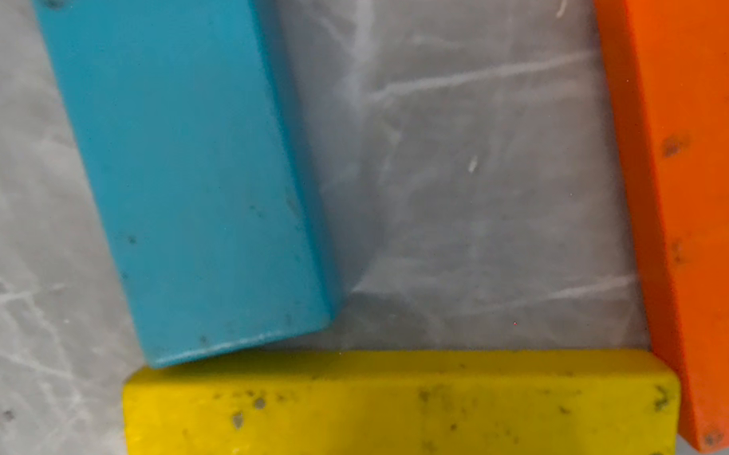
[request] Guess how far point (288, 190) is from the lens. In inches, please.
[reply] 3.3 inches.
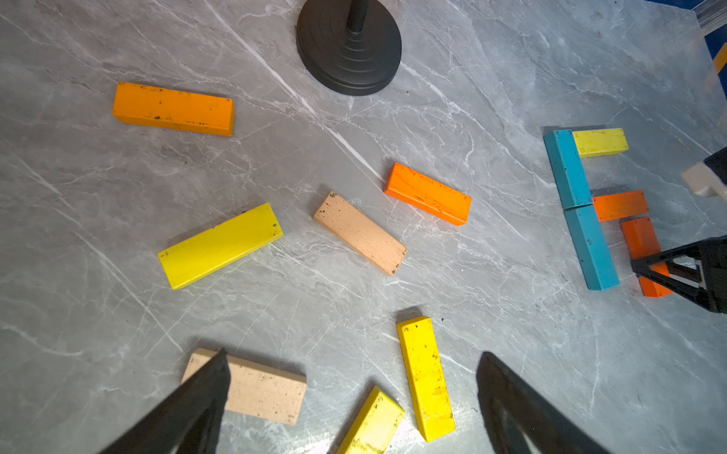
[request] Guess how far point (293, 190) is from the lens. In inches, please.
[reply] 9.4 inches.
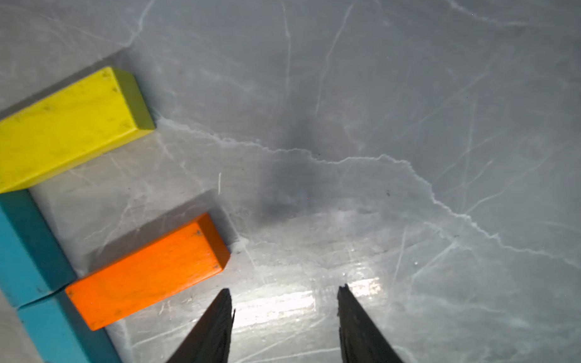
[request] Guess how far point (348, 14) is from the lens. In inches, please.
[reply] 4.0 inches.
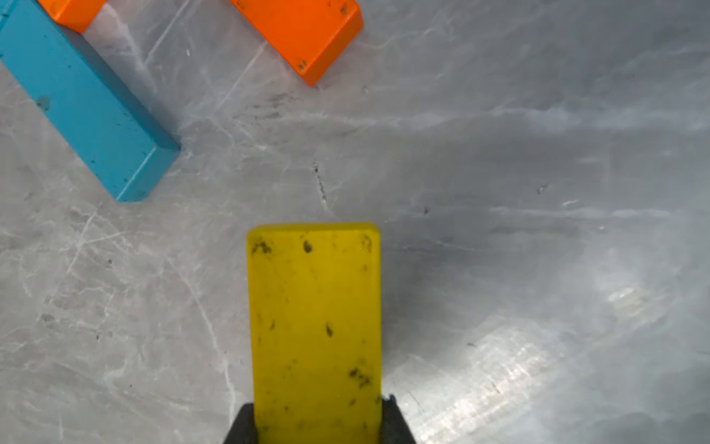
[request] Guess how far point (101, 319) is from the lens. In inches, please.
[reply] 6.3 inches.
